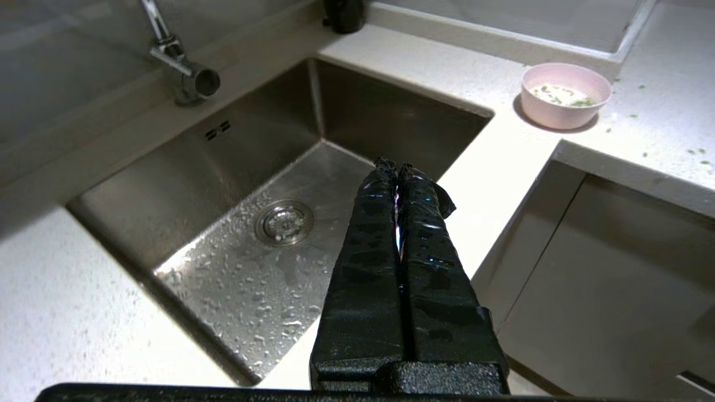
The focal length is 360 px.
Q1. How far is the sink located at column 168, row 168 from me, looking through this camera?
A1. Close to 0.578 metres.

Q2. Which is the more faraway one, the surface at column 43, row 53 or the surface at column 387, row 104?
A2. I think the surface at column 387, row 104.

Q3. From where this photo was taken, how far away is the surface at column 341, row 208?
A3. The surface at column 341, row 208 sits about 0.720 metres away.

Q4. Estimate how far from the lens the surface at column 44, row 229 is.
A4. Roughly 0.445 metres.

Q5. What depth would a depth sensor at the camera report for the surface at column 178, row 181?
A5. About 0.601 metres from the camera.

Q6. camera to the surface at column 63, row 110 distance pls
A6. I'd estimate 0.537 metres.

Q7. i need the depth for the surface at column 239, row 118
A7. Depth: 0.649 metres.

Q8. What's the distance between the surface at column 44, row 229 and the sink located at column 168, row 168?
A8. Approximately 0.181 metres.

